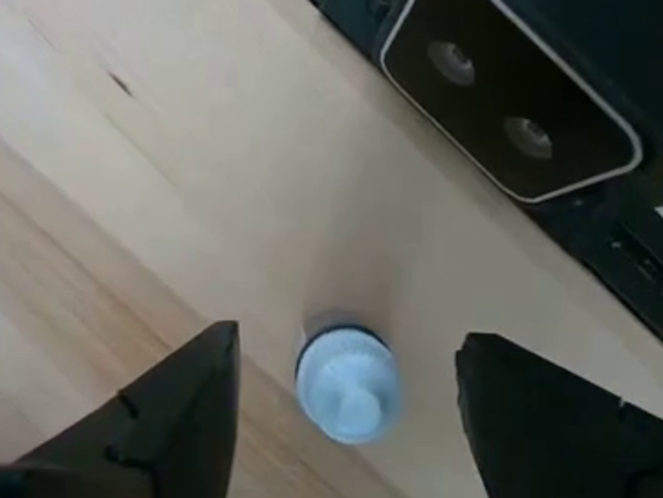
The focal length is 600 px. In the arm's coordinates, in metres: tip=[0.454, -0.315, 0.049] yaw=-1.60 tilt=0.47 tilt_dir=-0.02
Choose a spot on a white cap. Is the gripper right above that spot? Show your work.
White cap: pixel (347, 372)
Where the gripper would land: (355, 350)
Offset right in the picture ≈ -0.002 m
Offset up in the picture ≈ -0.004 m
Picture right, in the arm's axes = (cos(yaw), sin(yaw)) = (cos(-1.60), sin(-1.60)) = (-0.029, -1.000)
Picture up, in the arm's axes = (-sin(yaw), cos(yaw)) = (1.000, -0.029)
Move = offset right × picture right + offset up × picture up = -0.002 × (-0.029, -1.000) + (-0.004) × (1.000, -0.029) = (-0.004, 0.002) m
Goal = tip + move = (0.454, -0.315) + (-0.004, 0.002) = (0.450, -0.313) m
Distance to move = √((-0.004)² + 0.002²) = 0.004 m
Lined up (within 0.02 m)? 0.004 < 0.02, so yes
